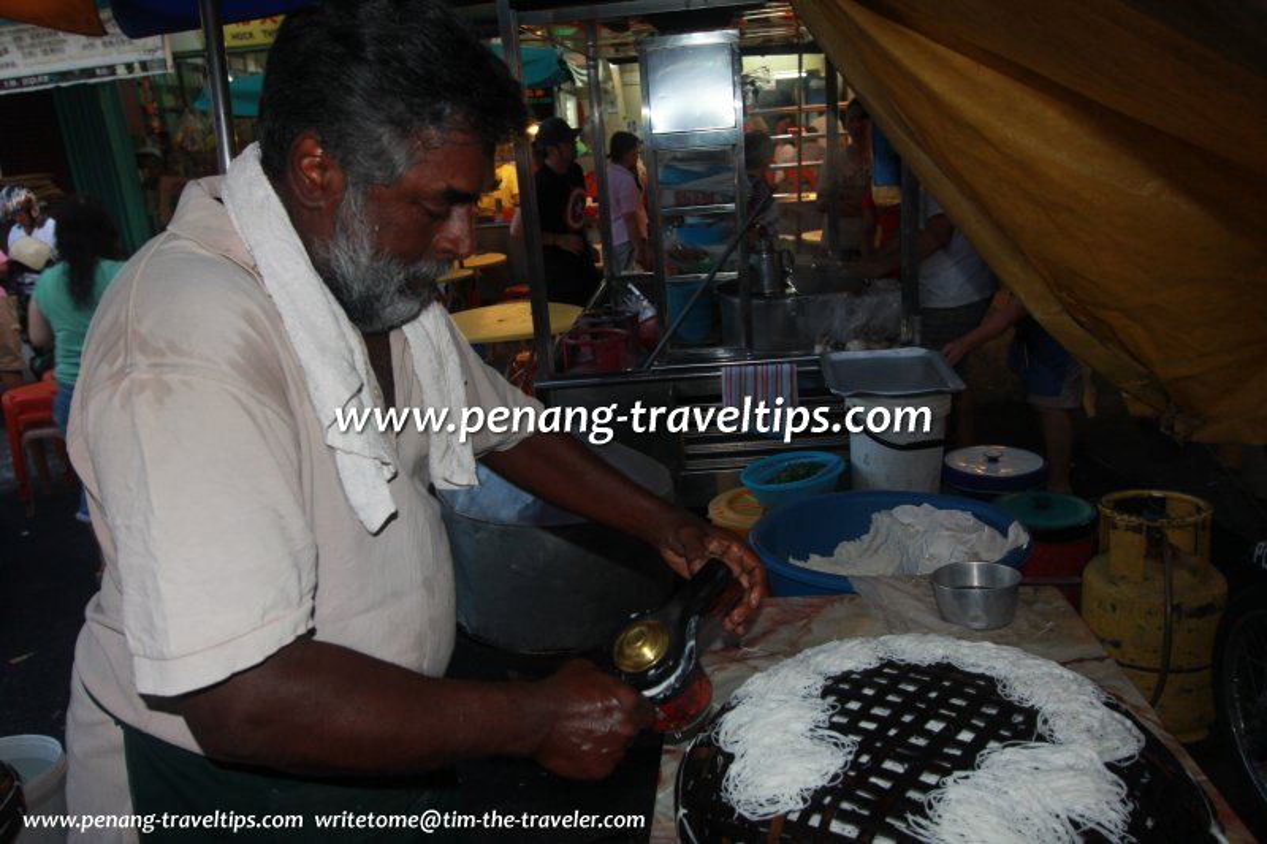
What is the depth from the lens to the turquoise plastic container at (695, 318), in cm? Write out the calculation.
Edge pixels: (691, 274), (691, 346)
Actual size parallel to the image plane ≈ 42.3 cm
Size in pixels = 346 − 274 = 72 px
Focal length ≈ 880 px
Distance from the camera = focal length × actual size ÷ size in pixels = 880 × 42.3 ÷ 72 = 517.0 cm
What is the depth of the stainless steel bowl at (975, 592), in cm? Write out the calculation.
Edge pixels: (929, 581), (1021, 581)
Actual size parallel to the image plane ≈ 21.2 cm
Size in pixels = 1021 − 929 = 92 px
Distance from the camera = focal length × actual size ÷ size in pixels = 880 × 21.2 ÷ 92 = 202.8 cm
